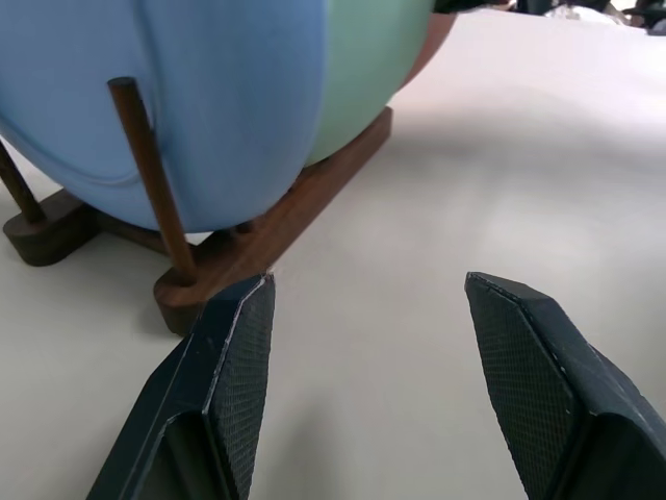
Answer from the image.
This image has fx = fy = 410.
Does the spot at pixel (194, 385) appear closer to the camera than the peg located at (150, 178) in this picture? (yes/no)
yes

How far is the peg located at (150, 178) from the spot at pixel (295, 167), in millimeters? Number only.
49

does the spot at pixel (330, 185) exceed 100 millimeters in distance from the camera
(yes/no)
yes

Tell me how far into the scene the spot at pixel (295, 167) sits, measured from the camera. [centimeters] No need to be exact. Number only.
15

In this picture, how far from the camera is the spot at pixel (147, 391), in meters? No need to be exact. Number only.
0.06

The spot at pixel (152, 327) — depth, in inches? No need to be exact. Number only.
7

